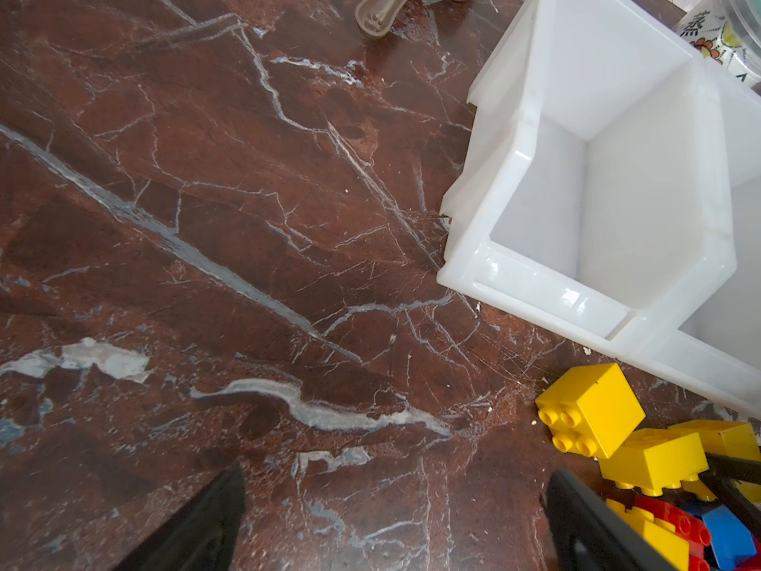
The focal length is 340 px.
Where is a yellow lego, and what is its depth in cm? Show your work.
Pixel: (590, 408)
Edges: (552, 433), (631, 390)
Size in the image = √((631 - 552)² + (433 - 390)²) = 90 px
Physical size ≈ 4.9 cm
Distance = focal length × physical size / size in the image = 340 × 4.9 / 90 = 18.5 cm
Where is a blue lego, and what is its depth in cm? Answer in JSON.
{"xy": [732, 543], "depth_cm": 21.0}
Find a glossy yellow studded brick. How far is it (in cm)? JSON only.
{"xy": [659, 458], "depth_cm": 18.6}
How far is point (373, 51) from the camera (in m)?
0.228
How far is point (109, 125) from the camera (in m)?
0.163
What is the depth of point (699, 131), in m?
0.190
